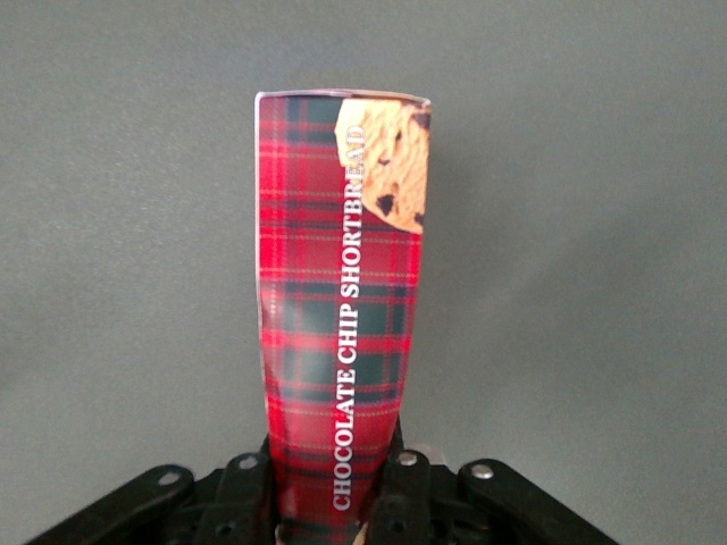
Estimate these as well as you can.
What's the depth of the box near (341,284) in this frame (m)? A rough figure will do. Reply in plain English.
Answer:
About 0.10 m from the camera.
Is the gap between the camera and the surface at (272,268) smaller than 0.05 m?
Answer:
no
Distance of the surface at (267,176) from the lens (m)? A rough figure will do. Reply in plain English.
Answer:
Close to 0.10 m.
i need the depth for the surface at (582,501)
(in m) A rough figure will do. Reply in plain English.
Answer:
Close to 0.22 m.
what depth is the surface at (468,390) at
(in m) A rough figure will do. Reply in plain English.
Answer:
The surface at (468,390) sits about 0.21 m away.
Tell me how far into the scene the surface at (88,350) sits, measured from the camera. (in m) A rough figure will do. Reply in plain English.
Answer:
Estimated at 0.19 m.
Q: distance between the box near (341,284) and the surface at (267,176) (m)? A rough figure will do. Reply in plain English.
Answer:
0.03 m
